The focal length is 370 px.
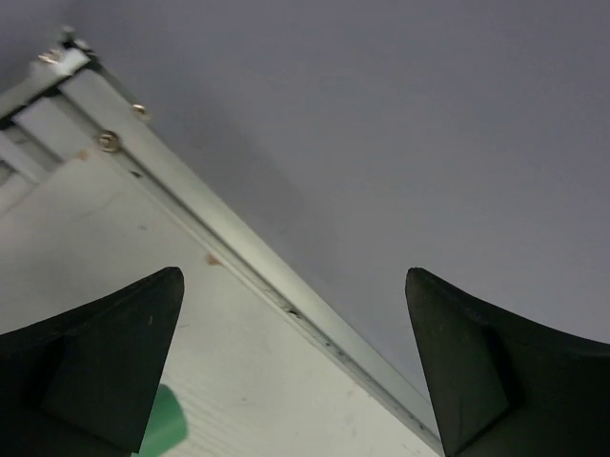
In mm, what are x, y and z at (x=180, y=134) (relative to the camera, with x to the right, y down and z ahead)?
(-79, -58, 223)

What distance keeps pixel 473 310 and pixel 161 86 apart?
0.20m

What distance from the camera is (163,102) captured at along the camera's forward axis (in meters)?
0.22

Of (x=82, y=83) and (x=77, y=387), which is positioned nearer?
(x=77, y=387)

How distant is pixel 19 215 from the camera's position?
16.5 cm

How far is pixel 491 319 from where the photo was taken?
0.296ft

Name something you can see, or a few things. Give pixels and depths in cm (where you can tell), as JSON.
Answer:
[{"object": "metal edge rail", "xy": [238, 257], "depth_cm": 23.5}, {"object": "grey wall", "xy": [429, 124]}]

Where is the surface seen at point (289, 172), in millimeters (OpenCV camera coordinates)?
(-14, -38, 240)

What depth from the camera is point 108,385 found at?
0.10 meters

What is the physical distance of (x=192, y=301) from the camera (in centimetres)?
21.1

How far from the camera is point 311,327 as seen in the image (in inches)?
10.54

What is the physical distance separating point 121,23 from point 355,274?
207mm

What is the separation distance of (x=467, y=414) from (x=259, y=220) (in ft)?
0.58

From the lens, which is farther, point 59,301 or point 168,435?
point 168,435

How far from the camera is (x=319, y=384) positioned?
0.865 ft

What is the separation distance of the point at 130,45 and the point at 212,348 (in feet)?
0.57

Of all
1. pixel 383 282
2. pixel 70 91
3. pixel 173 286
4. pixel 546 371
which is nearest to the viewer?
pixel 546 371

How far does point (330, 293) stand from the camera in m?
0.28
